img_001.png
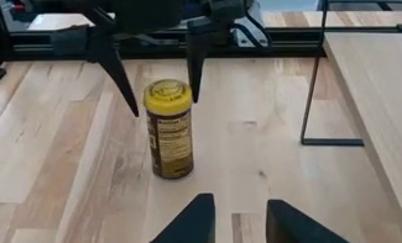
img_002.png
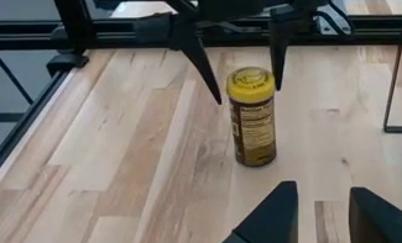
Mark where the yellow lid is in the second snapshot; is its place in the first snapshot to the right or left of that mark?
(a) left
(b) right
(a) left
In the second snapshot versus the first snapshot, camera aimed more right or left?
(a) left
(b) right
(a) left
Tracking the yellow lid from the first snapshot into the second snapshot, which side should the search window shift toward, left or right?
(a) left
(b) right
(b) right
